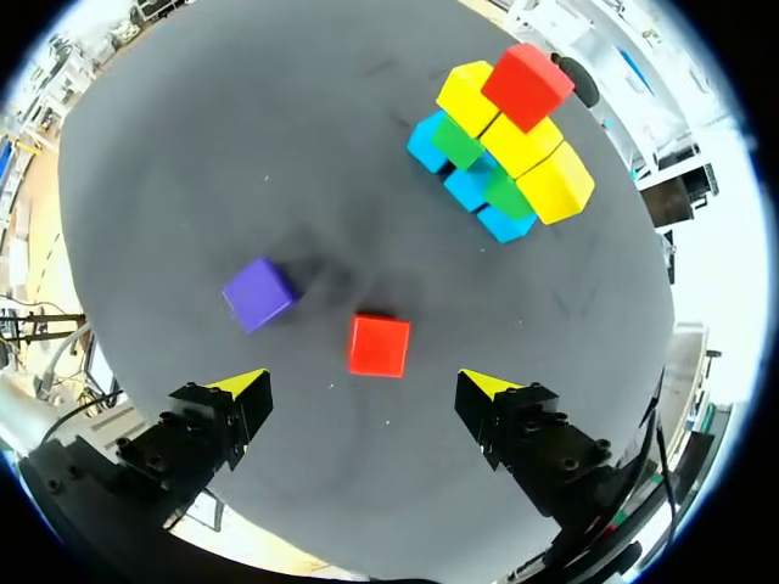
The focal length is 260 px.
Query: How wide should I open the fingers to get around the loose red cube @ (379, 344)? No need to be exact.
Result: 3 cm.
Query: Give the depth of the purple cube @ (258, 293) relative to the camera. No need to be exact.
Result: 12 cm.
Query: what depth is the loose red cube @ (379, 344) at
No need to be exact.
Result: 13 cm.
